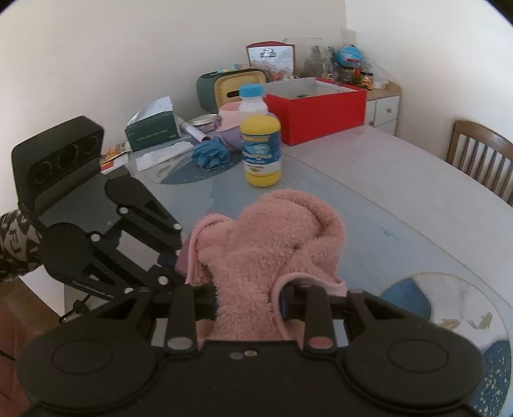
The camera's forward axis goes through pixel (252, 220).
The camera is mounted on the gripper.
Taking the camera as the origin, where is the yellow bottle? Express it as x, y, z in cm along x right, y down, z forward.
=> [1.4, -12.4, 33.5]
